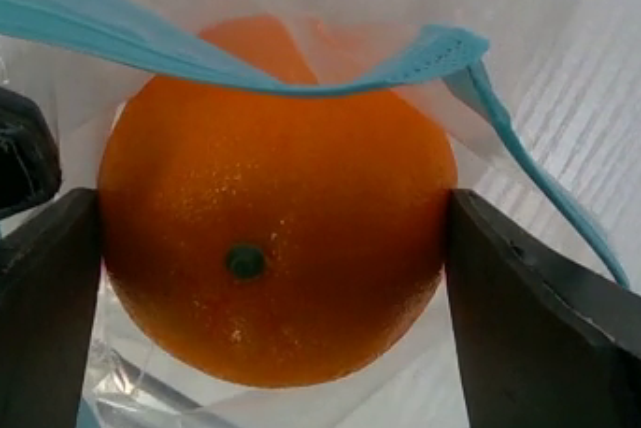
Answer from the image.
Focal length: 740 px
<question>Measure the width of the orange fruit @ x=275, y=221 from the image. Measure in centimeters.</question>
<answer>6.1</answer>
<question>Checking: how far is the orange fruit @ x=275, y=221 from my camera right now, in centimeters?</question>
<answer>12.4</answer>
